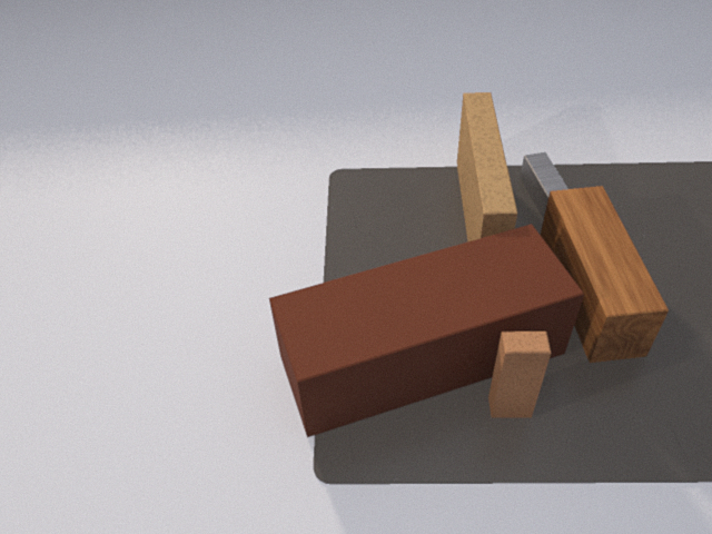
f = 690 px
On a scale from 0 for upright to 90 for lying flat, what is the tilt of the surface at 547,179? Around 89°.
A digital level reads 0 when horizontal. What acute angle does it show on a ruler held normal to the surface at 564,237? Around 1°.
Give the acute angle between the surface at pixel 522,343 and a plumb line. Around 90°.
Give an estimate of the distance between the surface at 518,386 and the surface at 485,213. Around 0.110 m.
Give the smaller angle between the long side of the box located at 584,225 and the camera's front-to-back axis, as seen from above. Around 4°.
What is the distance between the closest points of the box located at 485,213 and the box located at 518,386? Around 0.090 m.
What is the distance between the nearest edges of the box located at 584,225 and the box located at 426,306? Around 0.013 m.
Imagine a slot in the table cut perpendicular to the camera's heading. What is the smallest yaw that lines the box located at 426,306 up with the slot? Around 19°.
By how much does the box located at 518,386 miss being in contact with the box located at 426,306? Around 0.012 m.
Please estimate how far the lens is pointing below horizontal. Around 48°.
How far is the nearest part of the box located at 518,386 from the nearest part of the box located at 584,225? Around 0.048 m.
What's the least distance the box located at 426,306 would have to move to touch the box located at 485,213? Around 0.005 m.
